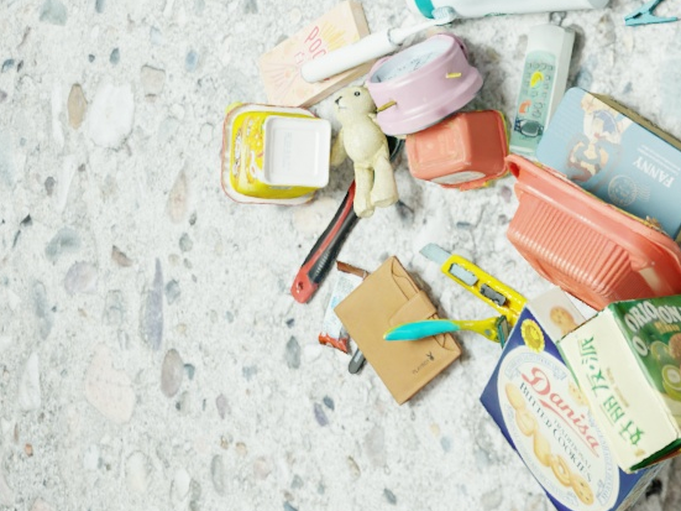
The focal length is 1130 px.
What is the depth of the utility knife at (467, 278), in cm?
118.1
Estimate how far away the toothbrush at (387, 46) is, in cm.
123.8
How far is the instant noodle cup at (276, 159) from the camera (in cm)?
127.5
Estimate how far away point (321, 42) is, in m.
1.323
